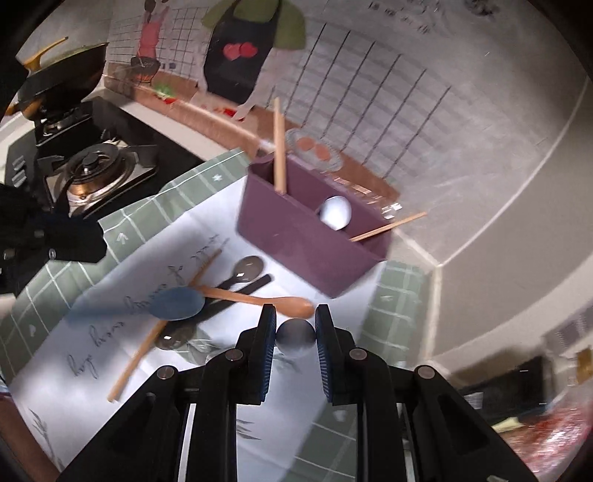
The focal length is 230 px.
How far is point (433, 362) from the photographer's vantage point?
0.768ft

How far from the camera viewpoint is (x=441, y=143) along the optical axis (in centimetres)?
25.2

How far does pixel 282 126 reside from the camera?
0.28m

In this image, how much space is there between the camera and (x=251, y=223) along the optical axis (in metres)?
0.29

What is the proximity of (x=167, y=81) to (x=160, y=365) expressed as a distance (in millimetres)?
627

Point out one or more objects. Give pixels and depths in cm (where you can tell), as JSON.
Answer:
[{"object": "dark pan", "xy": [63, 74]}, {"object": "white spoon", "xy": [335, 211], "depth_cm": 28.4}, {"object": "blue spoon", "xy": [178, 304]}]

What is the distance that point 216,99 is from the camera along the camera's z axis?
0.38 meters

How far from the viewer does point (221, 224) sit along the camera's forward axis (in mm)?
316

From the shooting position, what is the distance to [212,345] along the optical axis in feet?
0.72

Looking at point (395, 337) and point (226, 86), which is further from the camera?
point (226, 86)

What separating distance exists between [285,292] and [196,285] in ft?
0.37

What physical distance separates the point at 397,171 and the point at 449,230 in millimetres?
133

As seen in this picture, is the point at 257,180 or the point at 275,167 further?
the point at 275,167

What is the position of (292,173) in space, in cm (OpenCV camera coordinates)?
(-0.5, -10.6, 29.9)

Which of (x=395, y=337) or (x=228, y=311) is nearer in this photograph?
(x=228, y=311)

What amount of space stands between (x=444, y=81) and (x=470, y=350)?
13.69 inches

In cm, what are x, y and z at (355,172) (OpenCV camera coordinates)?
(9.9, -13.0, 35.4)

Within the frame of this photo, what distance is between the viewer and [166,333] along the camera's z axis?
20.8cm
